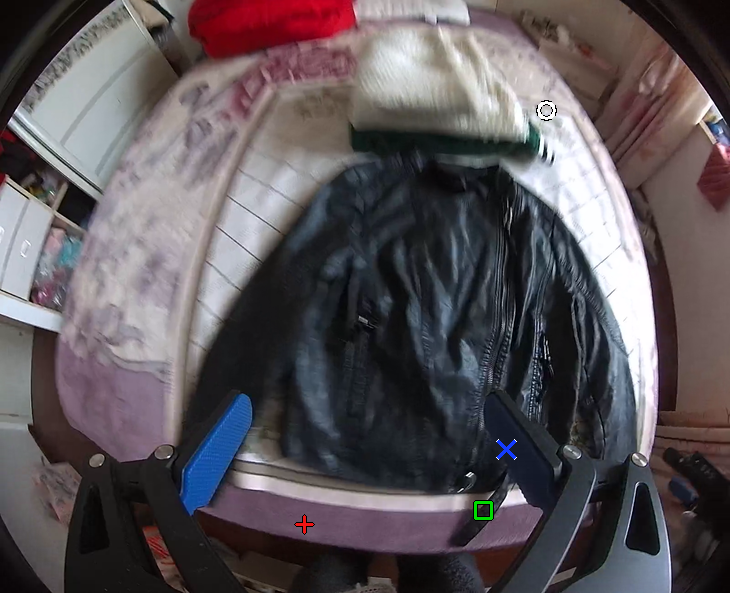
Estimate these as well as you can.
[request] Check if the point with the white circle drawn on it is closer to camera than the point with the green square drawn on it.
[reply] no
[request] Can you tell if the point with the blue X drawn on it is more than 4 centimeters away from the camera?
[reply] yes
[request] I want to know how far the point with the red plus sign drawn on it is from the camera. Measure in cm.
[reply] 29.4 centimeters
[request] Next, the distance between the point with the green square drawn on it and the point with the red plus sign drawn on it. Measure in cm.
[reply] 23.8 centimeters
